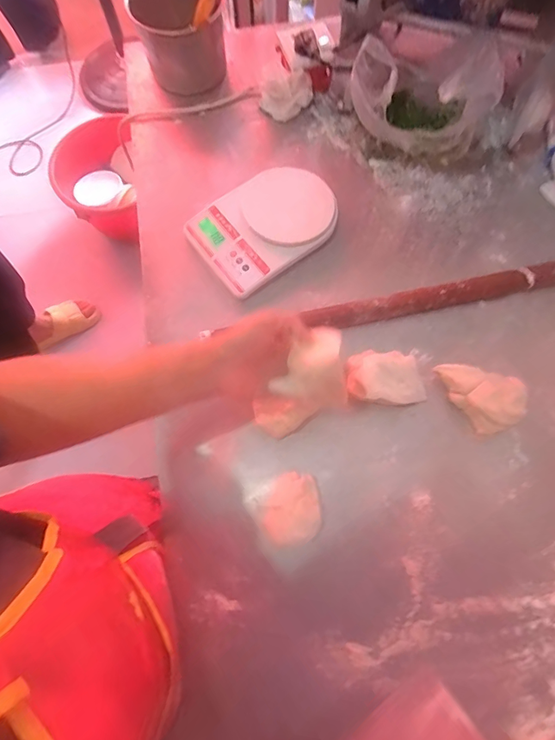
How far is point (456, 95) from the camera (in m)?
0.54
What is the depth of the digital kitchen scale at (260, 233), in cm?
60.2
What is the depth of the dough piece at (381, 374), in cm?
52.4
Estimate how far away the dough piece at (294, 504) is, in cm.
49.0
